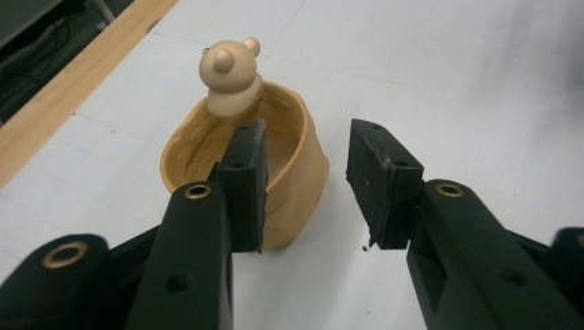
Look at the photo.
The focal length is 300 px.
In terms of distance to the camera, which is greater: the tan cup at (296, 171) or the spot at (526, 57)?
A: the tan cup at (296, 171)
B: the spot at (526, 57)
B
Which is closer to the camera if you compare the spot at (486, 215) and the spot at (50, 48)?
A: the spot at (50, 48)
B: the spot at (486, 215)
B
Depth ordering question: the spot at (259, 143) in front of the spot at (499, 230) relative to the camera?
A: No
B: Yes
A
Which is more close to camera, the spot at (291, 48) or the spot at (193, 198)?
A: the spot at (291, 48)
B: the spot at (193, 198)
B
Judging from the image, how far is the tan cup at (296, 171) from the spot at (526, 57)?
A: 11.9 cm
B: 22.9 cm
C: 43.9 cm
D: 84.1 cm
B
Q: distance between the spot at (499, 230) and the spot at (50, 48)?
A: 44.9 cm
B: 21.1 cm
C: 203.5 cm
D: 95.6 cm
C
